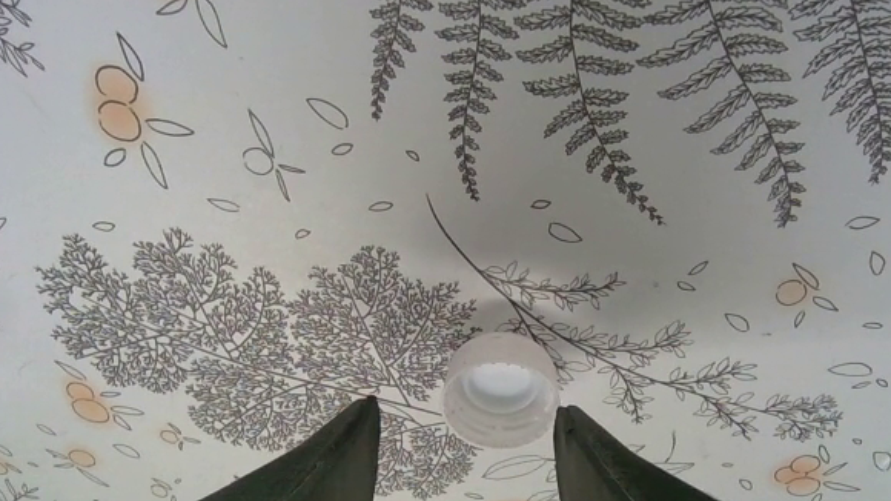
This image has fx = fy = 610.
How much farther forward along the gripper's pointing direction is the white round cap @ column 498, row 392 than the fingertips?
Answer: 1.1 centimetres
